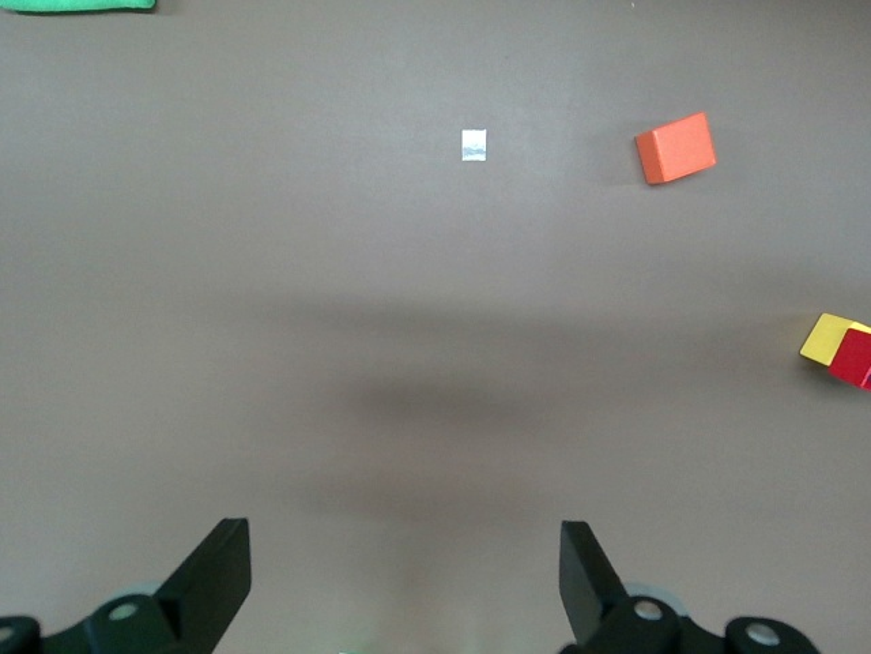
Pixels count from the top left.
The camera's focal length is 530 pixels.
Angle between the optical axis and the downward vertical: 14°
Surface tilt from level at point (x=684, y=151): 1°
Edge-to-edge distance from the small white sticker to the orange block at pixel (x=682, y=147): 5.6 inches
